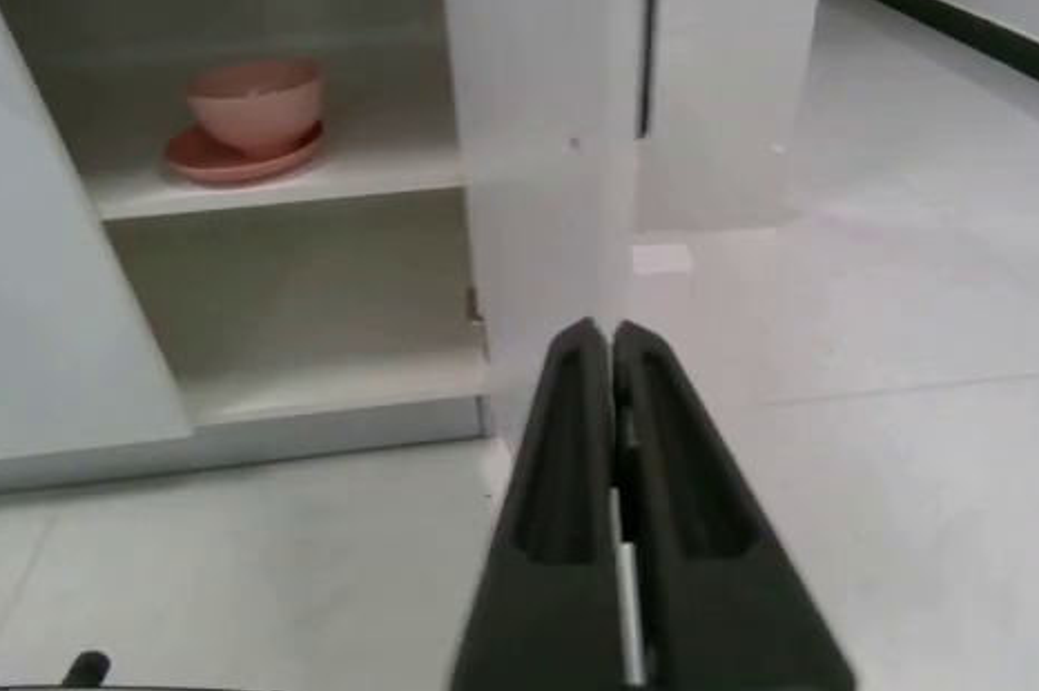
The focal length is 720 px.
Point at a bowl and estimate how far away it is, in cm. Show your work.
Position in the image: (257, 101)
Endpoints: (190, 109), (319, 109)
Size in the image = 319 - 190 = 129 px
Actual size ≈ 12.3 cm
Distance from the camera = focal length × actual size / size in the image = 720 × 12.3 / 129 = 68.7 cm
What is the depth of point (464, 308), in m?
0.97
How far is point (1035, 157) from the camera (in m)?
1.50
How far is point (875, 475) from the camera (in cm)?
92.4
